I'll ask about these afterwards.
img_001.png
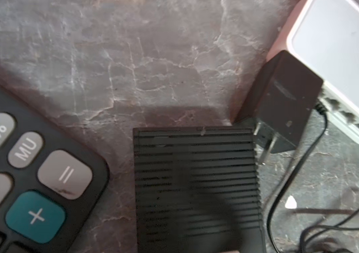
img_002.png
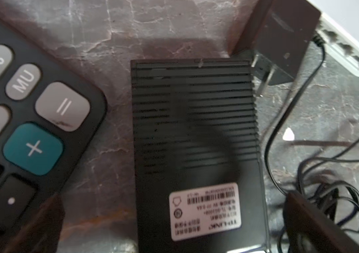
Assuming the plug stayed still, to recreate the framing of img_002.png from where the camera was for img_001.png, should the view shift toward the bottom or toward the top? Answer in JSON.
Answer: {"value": "toward the bottom"}
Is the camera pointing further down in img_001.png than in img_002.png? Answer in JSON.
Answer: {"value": "no"}
